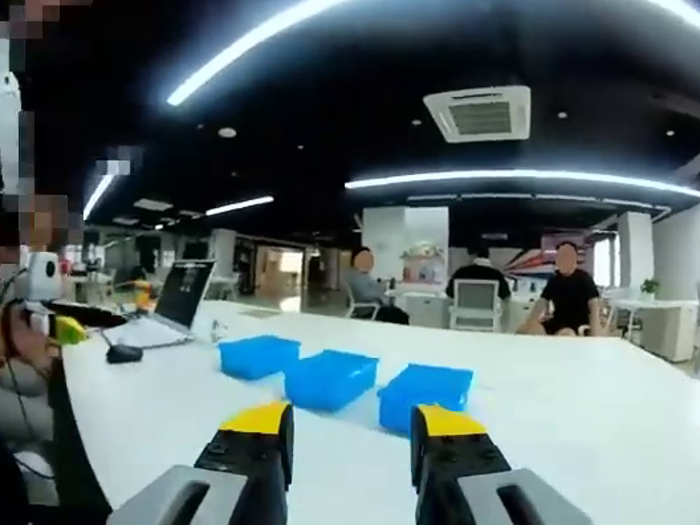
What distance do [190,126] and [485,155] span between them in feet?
11.864

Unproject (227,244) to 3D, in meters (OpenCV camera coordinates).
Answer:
(-2.213, -0.340, 4.737)

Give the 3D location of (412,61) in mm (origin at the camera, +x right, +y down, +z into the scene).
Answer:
(488, -1584, 1751)

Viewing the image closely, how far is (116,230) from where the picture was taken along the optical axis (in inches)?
157.75

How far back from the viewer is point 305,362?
0.497 meters

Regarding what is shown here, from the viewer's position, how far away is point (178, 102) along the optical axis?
1.996 meters

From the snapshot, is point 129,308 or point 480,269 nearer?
point 129,308

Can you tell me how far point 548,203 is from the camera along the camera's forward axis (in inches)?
158.95

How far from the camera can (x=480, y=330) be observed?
8.144ft

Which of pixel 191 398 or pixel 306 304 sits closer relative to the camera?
pixel 191 398

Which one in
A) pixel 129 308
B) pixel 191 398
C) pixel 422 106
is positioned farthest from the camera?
pixel 422 106

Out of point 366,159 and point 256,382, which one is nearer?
point 256,382

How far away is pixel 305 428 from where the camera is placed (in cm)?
33.4

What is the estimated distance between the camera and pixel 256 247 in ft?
15.359

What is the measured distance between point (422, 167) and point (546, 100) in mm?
2104

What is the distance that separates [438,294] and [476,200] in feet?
7.439

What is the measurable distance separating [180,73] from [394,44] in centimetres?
185.5

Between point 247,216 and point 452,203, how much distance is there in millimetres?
3697

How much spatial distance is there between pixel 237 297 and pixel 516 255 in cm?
489.7

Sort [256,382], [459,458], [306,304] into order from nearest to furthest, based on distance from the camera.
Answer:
[459,458] → [256,382] → [306,304]

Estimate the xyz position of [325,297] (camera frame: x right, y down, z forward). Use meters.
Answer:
(-0.389, 0.556, 4.420)

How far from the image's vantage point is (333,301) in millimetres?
4381

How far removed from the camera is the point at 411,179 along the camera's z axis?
4.014 m
